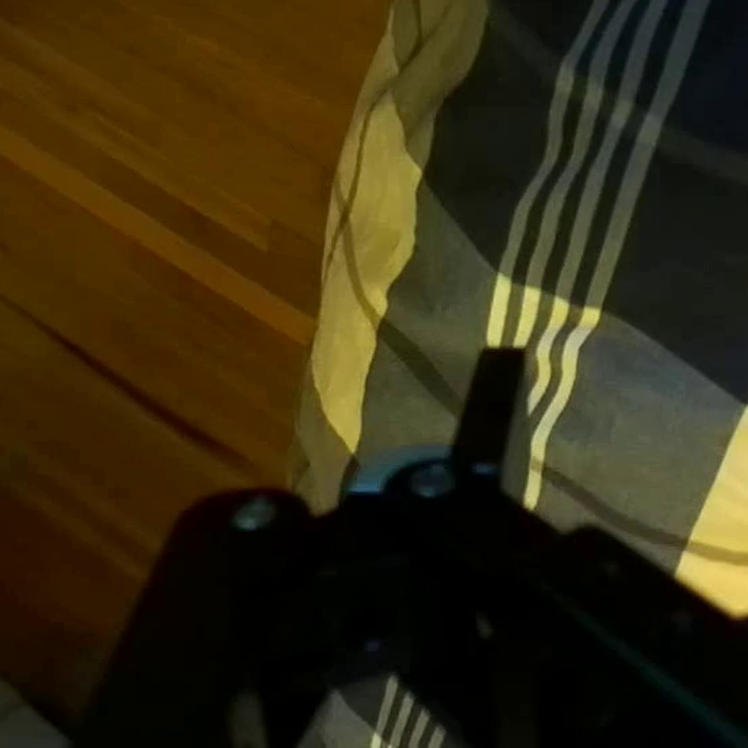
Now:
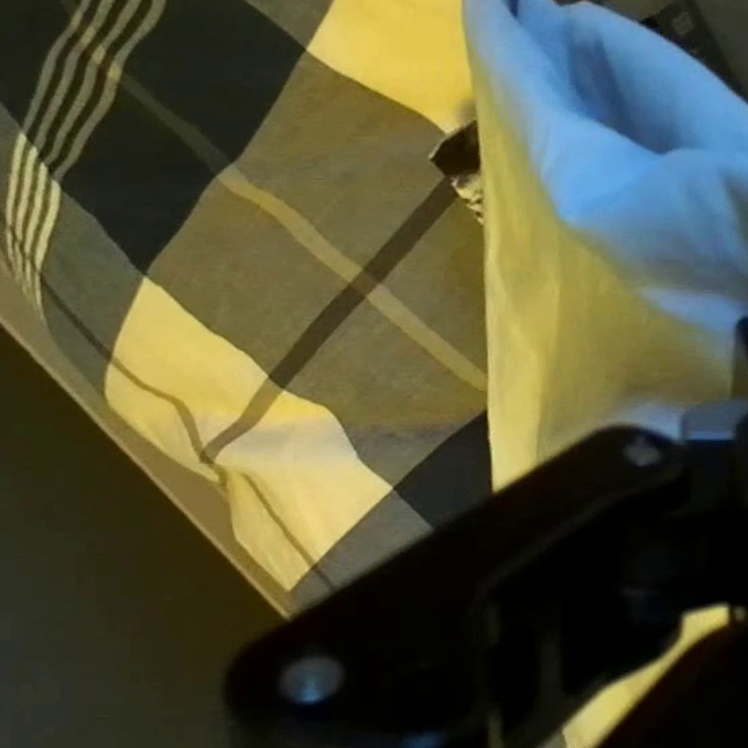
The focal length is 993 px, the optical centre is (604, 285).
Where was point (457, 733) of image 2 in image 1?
on the gripper
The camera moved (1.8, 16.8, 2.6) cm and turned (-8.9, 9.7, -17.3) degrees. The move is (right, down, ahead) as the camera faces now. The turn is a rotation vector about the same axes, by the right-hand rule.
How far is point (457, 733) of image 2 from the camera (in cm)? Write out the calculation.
Same point in image 1: it moves with the camera, so can't triangulate
Estimated depth ≈ 8.7 cm
